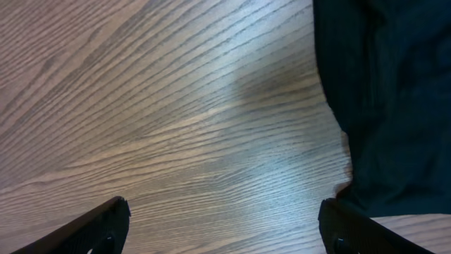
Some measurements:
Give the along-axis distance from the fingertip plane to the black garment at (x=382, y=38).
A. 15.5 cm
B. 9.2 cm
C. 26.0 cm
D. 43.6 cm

B. 9.2 cm

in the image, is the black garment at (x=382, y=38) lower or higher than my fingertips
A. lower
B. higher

B. higher

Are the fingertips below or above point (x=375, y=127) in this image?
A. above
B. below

B. below

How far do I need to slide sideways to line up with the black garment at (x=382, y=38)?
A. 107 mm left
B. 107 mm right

B. 107 mm right

